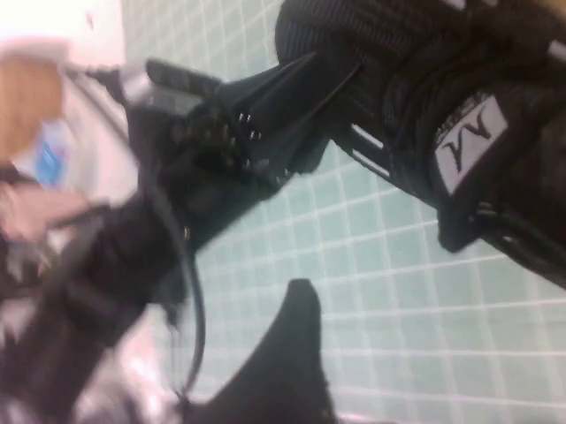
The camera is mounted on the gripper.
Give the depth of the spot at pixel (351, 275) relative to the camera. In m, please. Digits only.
0.588
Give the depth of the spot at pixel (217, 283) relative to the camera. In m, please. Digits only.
0.817
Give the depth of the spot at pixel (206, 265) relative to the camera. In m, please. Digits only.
0.844
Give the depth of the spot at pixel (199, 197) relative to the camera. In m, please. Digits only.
0.294
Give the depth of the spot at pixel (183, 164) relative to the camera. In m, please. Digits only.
0.289
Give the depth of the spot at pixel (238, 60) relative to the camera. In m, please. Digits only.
0.776
